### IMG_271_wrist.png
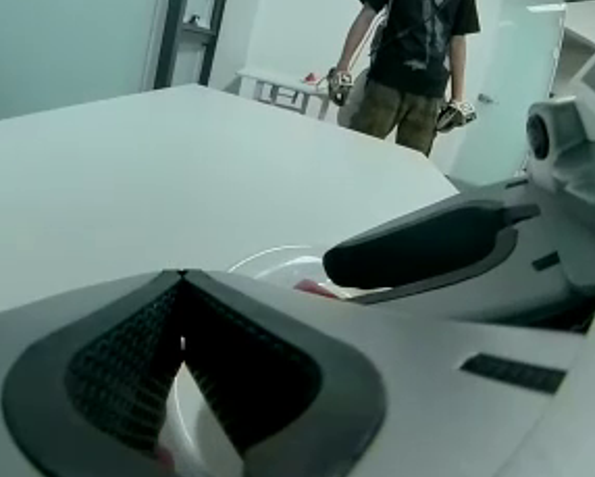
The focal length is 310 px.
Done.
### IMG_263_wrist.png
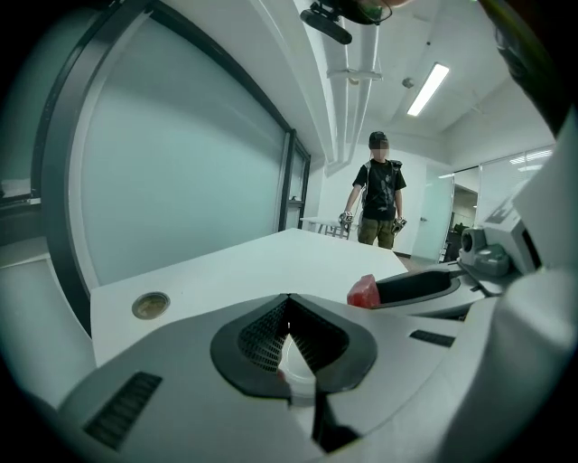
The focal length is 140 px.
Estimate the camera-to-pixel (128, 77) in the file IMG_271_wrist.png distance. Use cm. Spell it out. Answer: One hundred nine centimetres
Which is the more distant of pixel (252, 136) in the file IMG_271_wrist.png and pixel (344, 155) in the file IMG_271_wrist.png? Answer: Pixel (344, 155) in the file IMG_271_wrist.png
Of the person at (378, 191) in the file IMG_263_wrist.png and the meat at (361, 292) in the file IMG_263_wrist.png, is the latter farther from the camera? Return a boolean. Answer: False
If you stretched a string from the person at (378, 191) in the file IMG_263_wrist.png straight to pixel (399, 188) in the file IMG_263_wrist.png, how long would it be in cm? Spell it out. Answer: Twenty-six centimetres
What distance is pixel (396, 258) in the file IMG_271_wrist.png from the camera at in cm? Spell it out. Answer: Eighteen centimetres
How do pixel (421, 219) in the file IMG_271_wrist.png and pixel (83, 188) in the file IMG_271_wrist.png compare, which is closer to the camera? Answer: Pixel (421, 219) in the file IMG_271_wrist.png
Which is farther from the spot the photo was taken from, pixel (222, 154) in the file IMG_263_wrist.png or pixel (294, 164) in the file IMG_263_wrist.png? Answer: Pixel (294, 164) in the file IMG_263_wrist.png
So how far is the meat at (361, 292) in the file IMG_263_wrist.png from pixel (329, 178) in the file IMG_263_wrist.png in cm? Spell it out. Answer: Three hundred forty-four centimetres
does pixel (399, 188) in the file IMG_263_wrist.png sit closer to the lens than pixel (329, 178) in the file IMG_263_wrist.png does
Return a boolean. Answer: True
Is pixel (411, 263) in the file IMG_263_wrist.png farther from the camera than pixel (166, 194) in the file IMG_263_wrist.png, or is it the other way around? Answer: Pixel (411, 263) in the file IMG_263_wrist.png
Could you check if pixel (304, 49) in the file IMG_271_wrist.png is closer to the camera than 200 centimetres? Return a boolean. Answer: False
